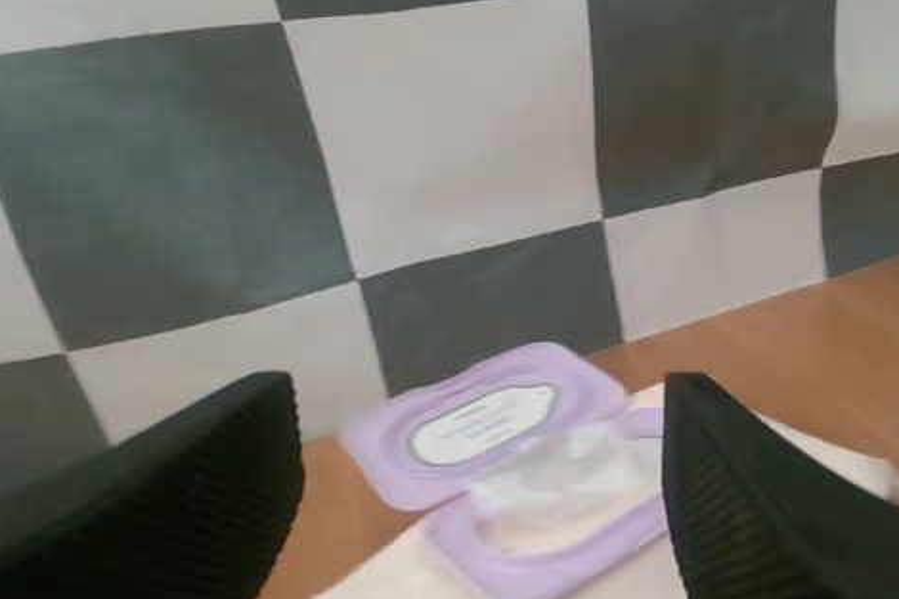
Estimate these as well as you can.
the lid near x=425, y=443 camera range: 29.5 cm
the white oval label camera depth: 31.2 cm
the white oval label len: 6.5 cm
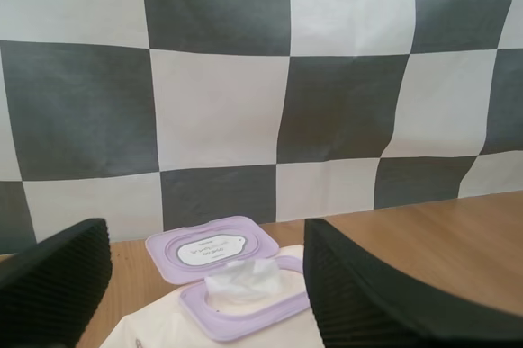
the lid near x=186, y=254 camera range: 29.6 cm
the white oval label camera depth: 30.7 cm
